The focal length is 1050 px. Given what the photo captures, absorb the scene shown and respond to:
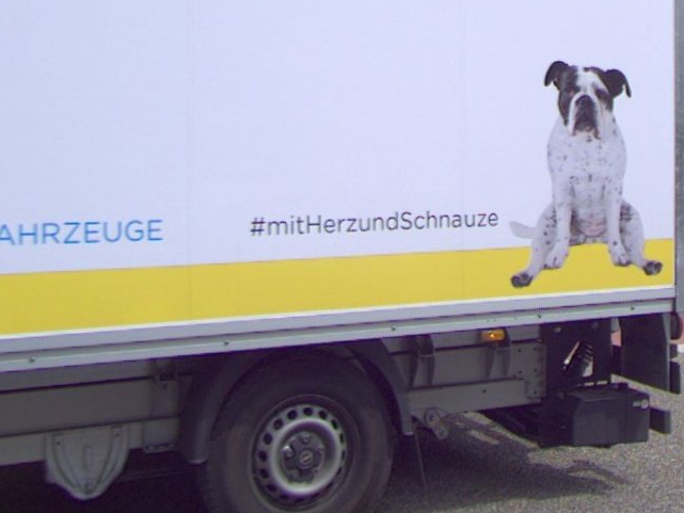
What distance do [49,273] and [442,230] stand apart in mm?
1395

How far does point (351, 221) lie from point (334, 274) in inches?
7.6

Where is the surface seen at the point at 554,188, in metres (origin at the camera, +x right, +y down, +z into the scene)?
(0.85, -0.26, 4.13)

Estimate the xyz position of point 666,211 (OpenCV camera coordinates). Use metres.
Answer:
(1.37, -0.17, 4.32)

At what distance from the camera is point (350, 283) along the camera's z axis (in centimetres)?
383

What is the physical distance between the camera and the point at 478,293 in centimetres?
401

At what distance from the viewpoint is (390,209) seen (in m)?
3.87

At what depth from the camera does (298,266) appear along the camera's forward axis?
12.4 ft

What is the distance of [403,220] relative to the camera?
3.88 metres

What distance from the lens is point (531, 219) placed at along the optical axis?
4.09 m

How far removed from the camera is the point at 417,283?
12.9 ft

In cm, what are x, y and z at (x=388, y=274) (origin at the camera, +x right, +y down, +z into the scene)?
(18, 6, 389)

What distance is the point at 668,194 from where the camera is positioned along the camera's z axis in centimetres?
433

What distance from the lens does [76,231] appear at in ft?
11.4
